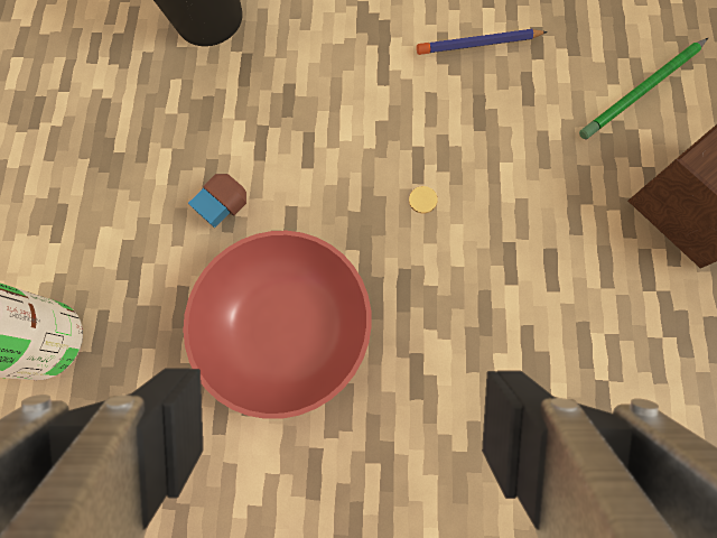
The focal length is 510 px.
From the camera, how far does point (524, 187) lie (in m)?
0.355

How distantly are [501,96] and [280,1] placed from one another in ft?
0.630

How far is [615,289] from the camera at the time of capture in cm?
33.3

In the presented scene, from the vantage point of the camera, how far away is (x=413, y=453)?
0.313 m

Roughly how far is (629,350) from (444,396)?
0.121 metres

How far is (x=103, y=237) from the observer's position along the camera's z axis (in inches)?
14.19

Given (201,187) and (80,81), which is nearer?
(201,187)

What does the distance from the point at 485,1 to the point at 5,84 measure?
38.4 centimetres

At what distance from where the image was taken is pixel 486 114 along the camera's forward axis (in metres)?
0.371

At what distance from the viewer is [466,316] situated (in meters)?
0.333

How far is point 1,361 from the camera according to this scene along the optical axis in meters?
0.276

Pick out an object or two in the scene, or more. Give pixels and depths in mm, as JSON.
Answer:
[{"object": "bowl", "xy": [277, 324], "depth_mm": 334}, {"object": "plug", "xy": [219, 198], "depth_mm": 343}, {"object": "pencil", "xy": [477, 40], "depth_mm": 379}, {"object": "coin", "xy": [422, 200], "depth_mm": 354}, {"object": "pen", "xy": [641, 90], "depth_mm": 361}]

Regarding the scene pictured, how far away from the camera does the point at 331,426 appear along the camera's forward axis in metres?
0.319

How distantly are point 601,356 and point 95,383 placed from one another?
0.328 m

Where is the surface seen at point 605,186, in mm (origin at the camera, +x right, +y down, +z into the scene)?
(171, -57, 352)

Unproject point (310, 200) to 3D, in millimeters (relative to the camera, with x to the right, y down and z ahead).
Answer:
(-34, -49, 360)

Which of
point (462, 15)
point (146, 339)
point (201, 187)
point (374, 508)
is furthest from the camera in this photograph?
point (462, 15)

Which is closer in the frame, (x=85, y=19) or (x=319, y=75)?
(x=319, y=75)
